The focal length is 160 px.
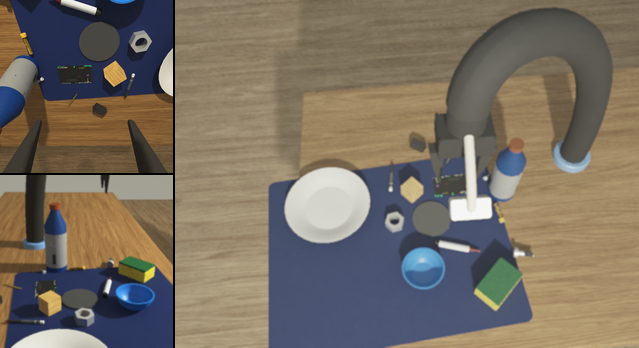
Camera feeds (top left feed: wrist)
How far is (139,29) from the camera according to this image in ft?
1.094

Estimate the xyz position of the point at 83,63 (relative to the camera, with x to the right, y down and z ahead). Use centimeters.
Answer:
(-0.8, -5.7, 38.3)

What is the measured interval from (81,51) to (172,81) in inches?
9.79

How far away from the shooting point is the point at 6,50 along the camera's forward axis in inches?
14.23

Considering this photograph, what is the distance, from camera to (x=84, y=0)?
29.7 centimetres

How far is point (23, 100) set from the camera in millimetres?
287

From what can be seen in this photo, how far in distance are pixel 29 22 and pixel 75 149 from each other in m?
2.001

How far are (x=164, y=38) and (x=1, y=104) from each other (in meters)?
0.353

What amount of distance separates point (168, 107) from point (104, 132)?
9.05 inches

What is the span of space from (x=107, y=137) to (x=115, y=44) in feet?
1.211

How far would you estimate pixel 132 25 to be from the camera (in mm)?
328

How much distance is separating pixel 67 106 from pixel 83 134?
0.155 metres

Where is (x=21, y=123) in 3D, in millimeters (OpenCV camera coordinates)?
(-221, 125, 528)

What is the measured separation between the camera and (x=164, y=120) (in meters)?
0.526

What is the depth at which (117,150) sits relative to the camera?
2.091 m

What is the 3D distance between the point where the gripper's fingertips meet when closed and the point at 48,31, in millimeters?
278

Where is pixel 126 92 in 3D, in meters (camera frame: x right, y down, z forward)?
(0.113, 0.018, 0.435)

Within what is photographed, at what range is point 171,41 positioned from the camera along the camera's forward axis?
1.154 feet

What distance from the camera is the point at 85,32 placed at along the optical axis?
1.089ft
